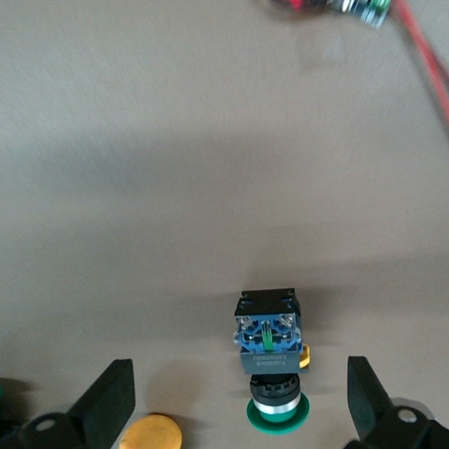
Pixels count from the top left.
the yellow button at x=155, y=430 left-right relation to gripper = Left
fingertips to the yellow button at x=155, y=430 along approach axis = 2.7 in
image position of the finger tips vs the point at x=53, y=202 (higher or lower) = Lower
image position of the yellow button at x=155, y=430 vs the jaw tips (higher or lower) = Lower
